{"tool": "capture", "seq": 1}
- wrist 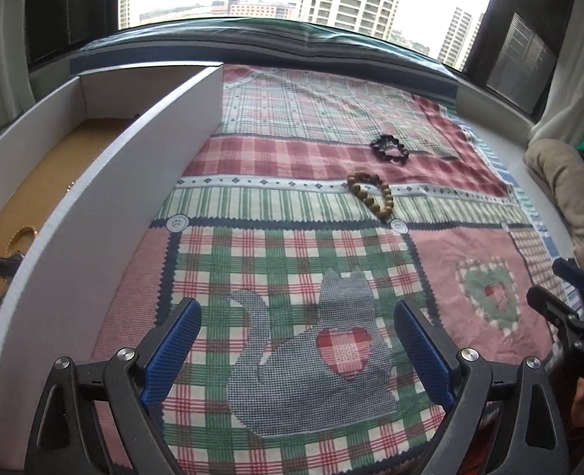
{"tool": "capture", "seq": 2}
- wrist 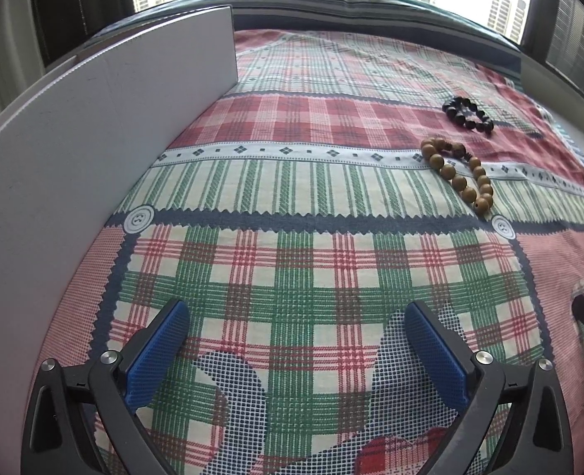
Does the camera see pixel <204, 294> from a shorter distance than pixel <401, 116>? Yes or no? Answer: Yes
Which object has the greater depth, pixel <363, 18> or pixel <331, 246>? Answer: Pixel <363, 18>
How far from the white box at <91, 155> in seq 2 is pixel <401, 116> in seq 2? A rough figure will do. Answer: Roughly 256 mm
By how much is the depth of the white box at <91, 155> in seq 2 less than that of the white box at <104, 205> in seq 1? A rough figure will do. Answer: 37 mm
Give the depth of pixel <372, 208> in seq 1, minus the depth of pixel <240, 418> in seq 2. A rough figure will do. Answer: 202 mm
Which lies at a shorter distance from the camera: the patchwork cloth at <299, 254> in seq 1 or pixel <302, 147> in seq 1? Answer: The patchwork cloth at <299, 254> in seq 1
